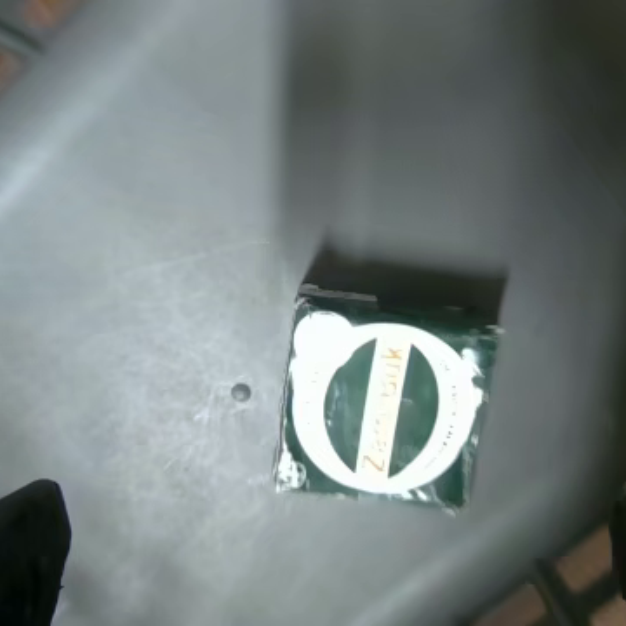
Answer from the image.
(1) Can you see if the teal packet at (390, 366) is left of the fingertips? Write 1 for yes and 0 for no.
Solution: 0
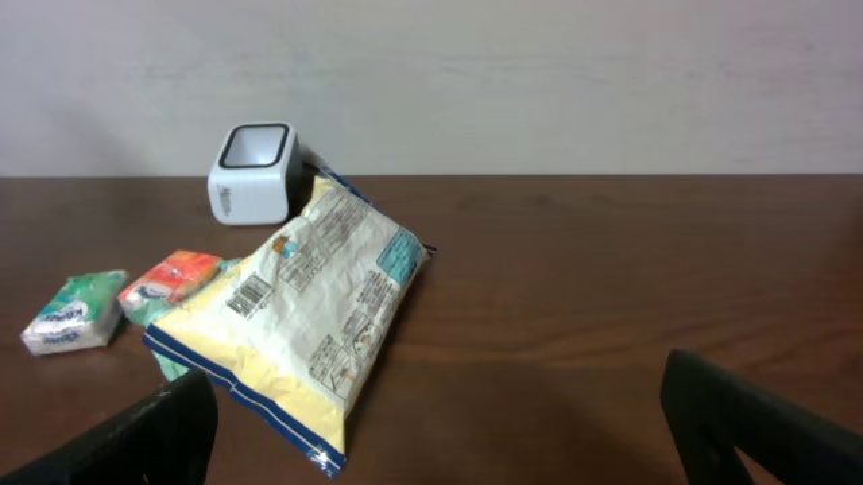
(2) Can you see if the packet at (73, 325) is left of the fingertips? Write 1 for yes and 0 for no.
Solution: 1
